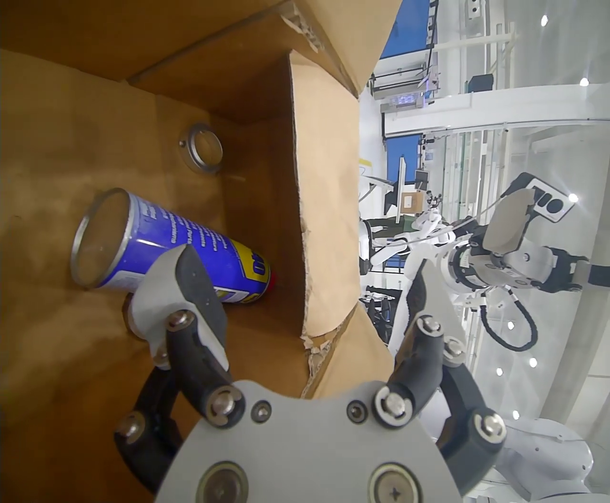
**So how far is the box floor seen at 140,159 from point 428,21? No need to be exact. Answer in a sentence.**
The actual distance between the box floor seen at 140,159 and point 428,21 is close to 13 feet.

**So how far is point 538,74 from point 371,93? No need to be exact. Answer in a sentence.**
The actual distance between point 538,74 and point 371,93 is close to 14 feet.

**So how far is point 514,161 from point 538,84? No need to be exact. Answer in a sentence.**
The actual distance between point 514,161 and point 538,84 is close to 6 feet.

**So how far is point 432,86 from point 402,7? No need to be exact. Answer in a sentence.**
The actual distance between point 432,86 and point 402,7 is close to 11 feet.

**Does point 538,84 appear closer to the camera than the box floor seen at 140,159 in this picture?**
No

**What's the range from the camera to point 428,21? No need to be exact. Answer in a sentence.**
By my estimate, point 428,21 is 9 feet from the camera.

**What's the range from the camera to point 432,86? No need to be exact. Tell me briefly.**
The scene depth at point 432,86 is 17 feet.

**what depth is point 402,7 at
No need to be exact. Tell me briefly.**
Point 402,7 sits 8 feet from the camera.

